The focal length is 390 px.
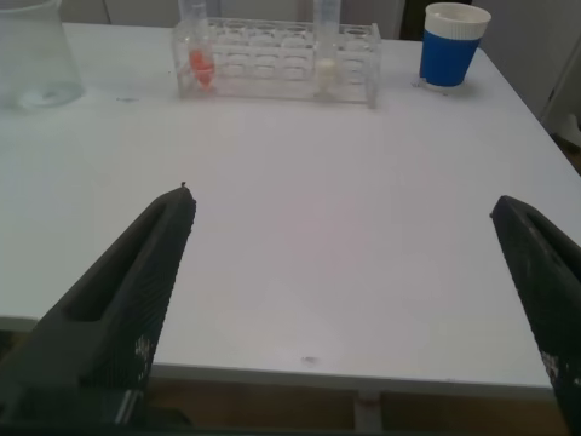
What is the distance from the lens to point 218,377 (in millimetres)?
240

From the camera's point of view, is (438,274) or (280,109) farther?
(280,109)

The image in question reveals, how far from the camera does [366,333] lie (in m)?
0.252

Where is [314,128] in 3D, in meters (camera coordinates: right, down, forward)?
(0.027, -0.098, 0.435)

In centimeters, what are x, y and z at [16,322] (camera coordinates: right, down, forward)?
(-17.9, 6.9, 26.4)

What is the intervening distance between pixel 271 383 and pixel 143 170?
0.240m

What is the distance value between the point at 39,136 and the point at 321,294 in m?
0.347

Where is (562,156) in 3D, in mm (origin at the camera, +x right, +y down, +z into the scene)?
(287, -65, 398)

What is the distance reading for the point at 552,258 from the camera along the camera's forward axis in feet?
0.296

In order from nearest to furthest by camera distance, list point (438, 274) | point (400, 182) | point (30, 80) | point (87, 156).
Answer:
point (438, 274)
point (400, 182)
point (87, 156)
point (30, 80)

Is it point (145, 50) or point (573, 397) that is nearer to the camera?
point (573, 397)

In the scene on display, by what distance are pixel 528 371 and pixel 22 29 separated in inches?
21.10

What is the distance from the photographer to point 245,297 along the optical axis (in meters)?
0.273

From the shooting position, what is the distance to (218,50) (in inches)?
18.27

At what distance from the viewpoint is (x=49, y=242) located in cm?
31.1

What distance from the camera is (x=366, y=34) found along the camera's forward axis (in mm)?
471

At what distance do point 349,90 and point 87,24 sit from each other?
1.541 feet

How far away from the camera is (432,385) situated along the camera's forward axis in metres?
0.229

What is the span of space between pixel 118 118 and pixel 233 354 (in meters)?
0.325

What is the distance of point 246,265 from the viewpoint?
293mm

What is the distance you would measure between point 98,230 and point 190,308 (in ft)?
0.369

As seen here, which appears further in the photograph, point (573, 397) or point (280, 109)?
point (280, 109)

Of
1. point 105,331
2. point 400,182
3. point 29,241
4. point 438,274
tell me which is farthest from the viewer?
point 400,182
